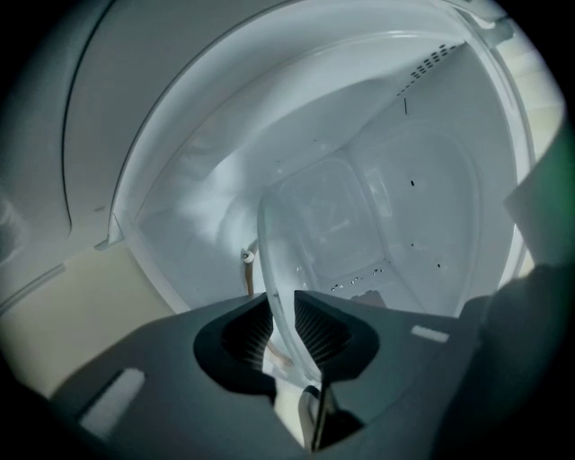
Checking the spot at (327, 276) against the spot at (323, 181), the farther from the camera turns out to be the spot at (327, 276).
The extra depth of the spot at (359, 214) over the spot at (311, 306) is 17.9 cm.
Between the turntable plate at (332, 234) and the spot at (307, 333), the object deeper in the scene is the turntable plate at (332, 234).
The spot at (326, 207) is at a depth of 27.0 cm.
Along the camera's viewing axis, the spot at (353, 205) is 25.4 cm out.
